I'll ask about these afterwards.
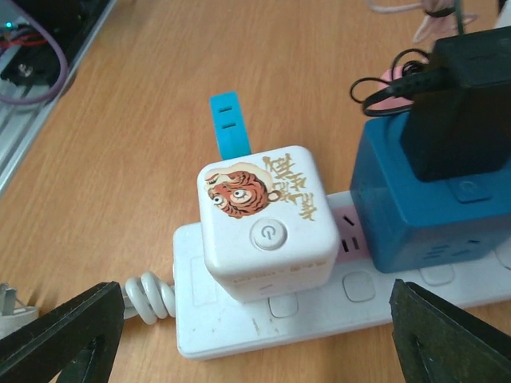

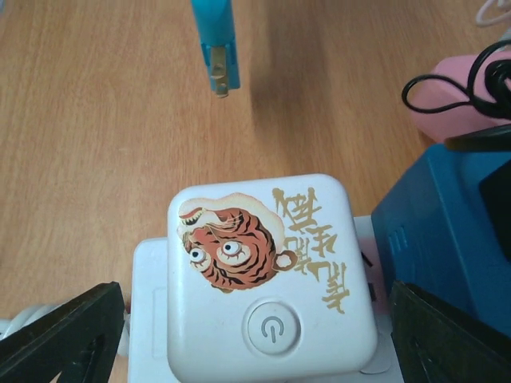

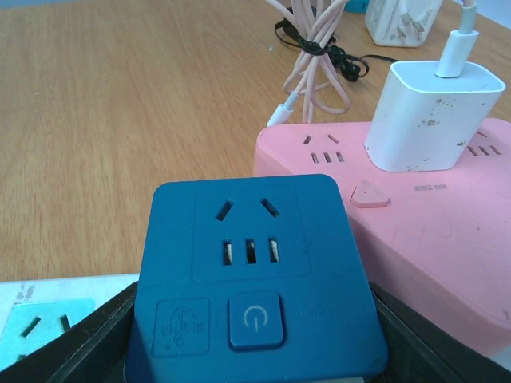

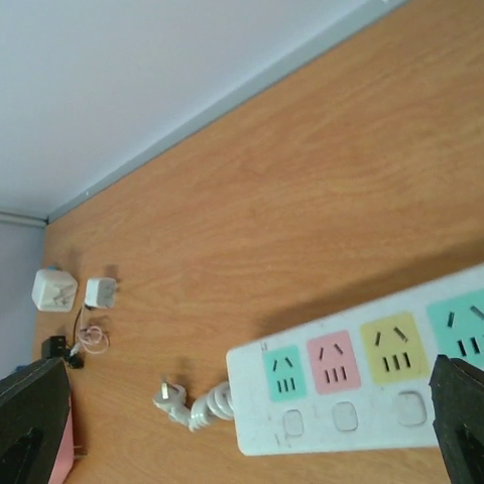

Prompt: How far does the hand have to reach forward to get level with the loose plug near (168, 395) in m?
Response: 0.208

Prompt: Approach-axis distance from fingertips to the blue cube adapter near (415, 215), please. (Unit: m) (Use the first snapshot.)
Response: 0.035

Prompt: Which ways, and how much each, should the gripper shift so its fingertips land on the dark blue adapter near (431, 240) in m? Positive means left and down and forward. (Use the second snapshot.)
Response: [-0.056, -0.014, 0.012]

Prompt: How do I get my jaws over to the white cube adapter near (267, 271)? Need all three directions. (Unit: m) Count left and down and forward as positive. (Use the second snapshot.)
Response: [-0.003, -0.014, -0.003]

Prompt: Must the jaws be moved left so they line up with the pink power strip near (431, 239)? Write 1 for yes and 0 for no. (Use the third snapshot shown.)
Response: 0

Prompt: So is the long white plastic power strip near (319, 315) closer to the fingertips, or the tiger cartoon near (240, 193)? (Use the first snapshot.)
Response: tiger cartoon

